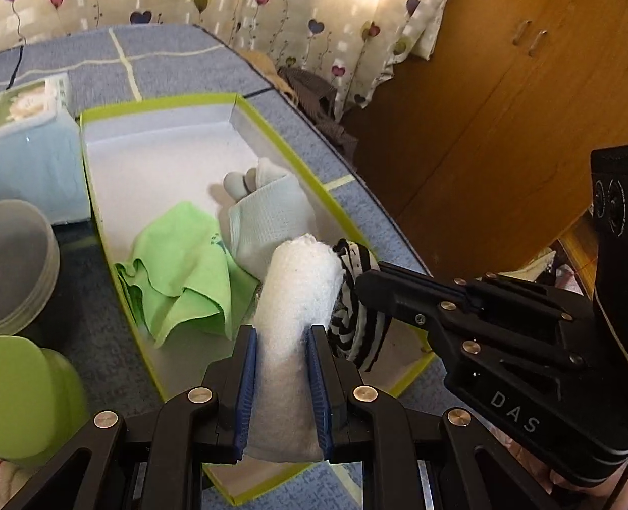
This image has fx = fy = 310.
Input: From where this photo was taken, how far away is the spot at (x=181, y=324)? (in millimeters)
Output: Somewhere near 159 millimeters.
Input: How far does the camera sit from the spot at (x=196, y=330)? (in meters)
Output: I'd estimate 0.16 meters.
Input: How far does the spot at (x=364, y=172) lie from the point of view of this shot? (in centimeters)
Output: 109 centimeters or so.
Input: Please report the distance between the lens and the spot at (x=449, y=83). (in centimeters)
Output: I'd estimate 76 centimeters.
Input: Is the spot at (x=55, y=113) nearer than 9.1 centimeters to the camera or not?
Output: no
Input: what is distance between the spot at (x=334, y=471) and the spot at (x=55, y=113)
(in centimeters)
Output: Around 27 centimeters, point to point.
